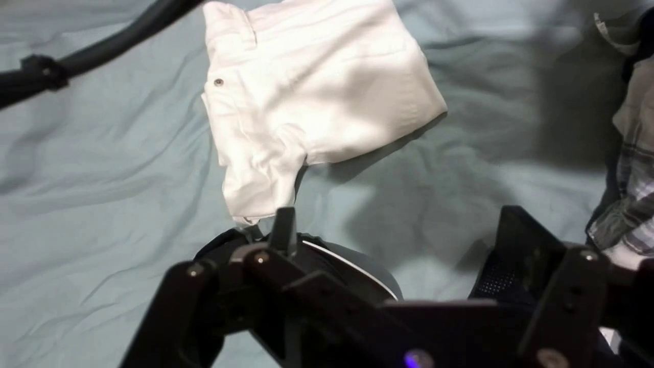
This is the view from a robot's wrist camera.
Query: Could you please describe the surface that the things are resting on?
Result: They are resting on a slightly wrinkled, grey-blue fabric sheet.
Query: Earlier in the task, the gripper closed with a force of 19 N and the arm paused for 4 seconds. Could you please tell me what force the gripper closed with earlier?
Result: 19 N
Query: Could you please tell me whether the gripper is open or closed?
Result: It is open.
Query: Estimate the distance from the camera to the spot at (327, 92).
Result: 38.8 centimeters
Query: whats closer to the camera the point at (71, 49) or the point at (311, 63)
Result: the point at (311, 63)
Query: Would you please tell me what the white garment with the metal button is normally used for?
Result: It is normally worn as clothing.
